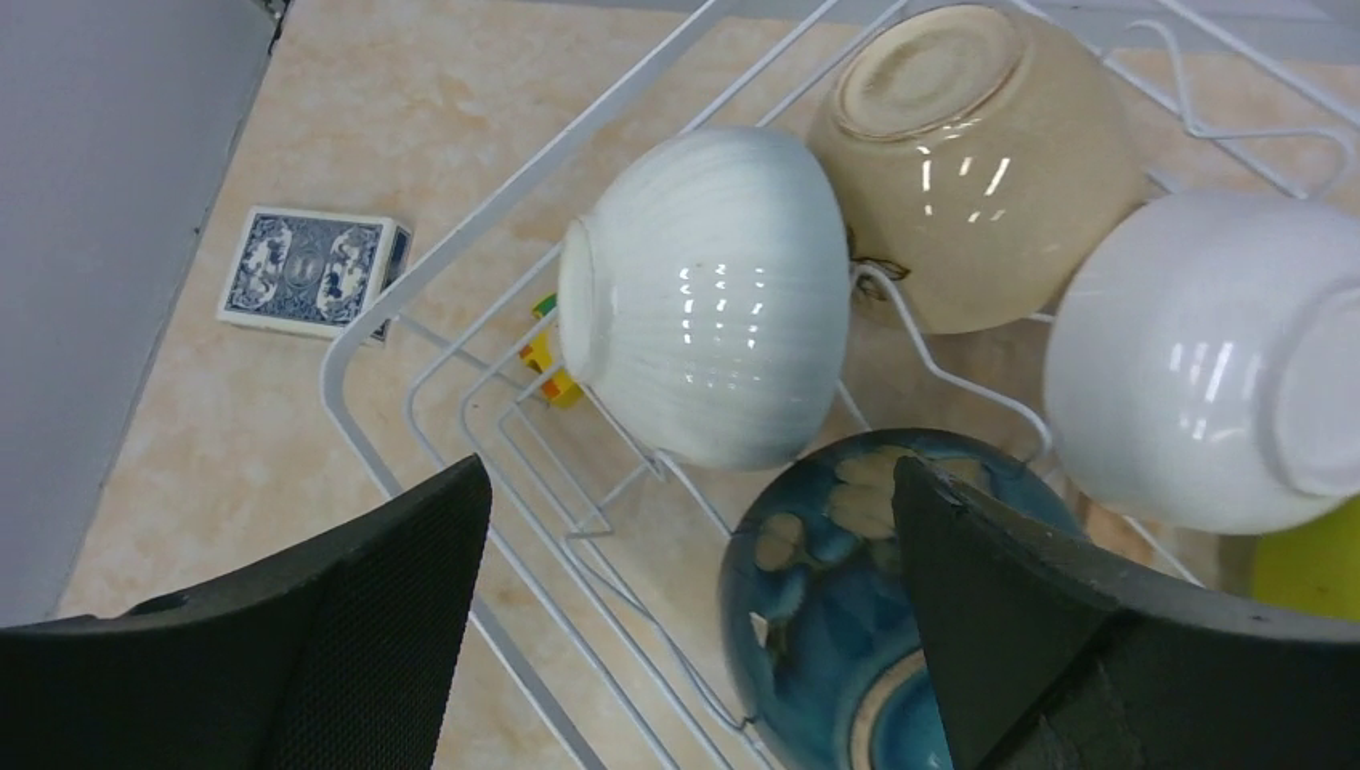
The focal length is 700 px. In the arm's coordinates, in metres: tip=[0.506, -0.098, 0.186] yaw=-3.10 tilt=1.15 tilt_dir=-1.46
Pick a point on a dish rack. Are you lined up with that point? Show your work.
Dish rack: at (568, 533)
Where the gripper would land, going straight down: (750, 530)
Offset right in the image ≈ -0.083 m
Offset up in the image ≈ -0.001 m
Image right, in the arm's axes = (cos(yaw), sin(yaw)) = (cos(-3.10), sin(-3.10)) = (-0.999, -0.042)
Image up, in the arm's axes = (-sin(yaw), cos(yaw)) = (0.042, -0.999)
Move = offset right × image right + offset up × image up = -0.083 × (-0.999, -0.042) + (-0.001) × (0.042, -0.999) = (0.083, 0.004) m
Goal = tip + move = (0.506, -0.098) + (0.083, 0.004) = (0.589, -0.094) m
Distance to move = √(0.083² + 0.004²) = 0.083 m
Lined up (within 0.02 m)? 0.083 ≥ 0.02, so no
